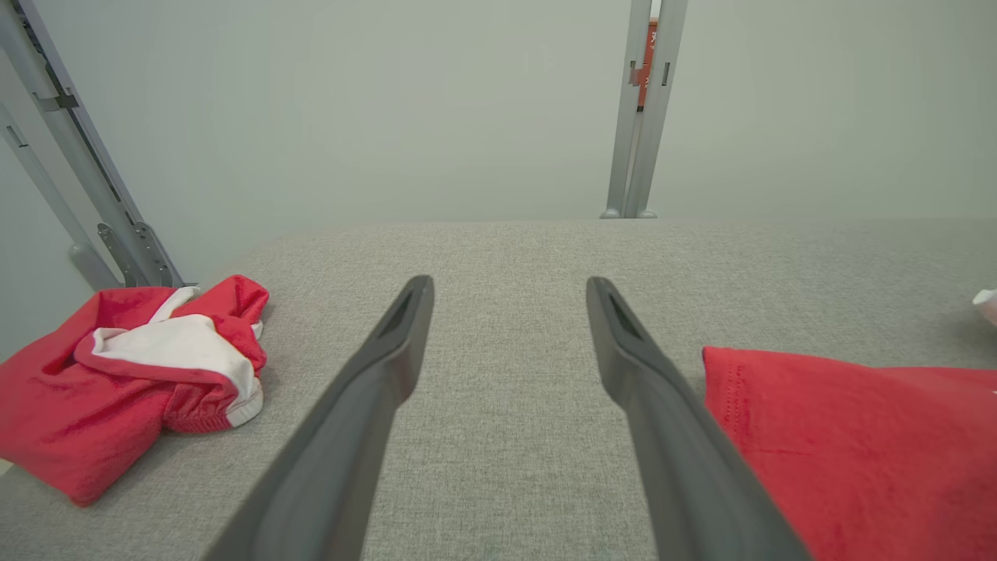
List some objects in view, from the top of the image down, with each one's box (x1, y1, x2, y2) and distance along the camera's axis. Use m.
1. grey metal post: [624, 0, 688, 218]; 0.595 m
2. grey metal post: [601, 0, 651, 218]; 0.598 m
3. red and white garment: [0, 276, 269, 506]; 0.191 m

